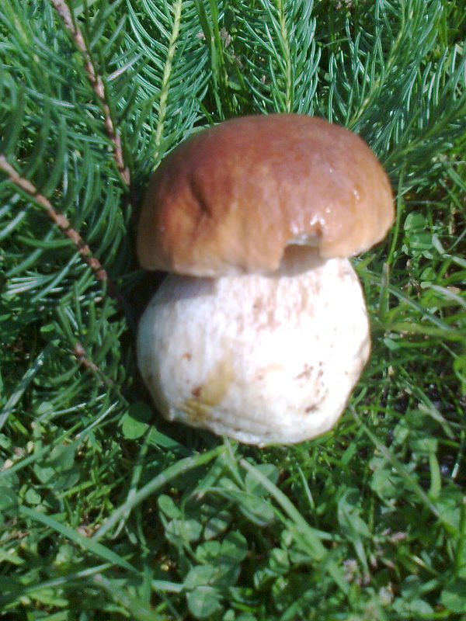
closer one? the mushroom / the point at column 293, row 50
The mushroom
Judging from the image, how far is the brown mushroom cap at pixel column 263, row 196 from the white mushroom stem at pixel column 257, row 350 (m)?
Approx. 0.054 metres
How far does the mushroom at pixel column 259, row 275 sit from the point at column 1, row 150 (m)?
Approx. 0.097 metres
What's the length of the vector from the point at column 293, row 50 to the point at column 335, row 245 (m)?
Approx. 0.114 metres
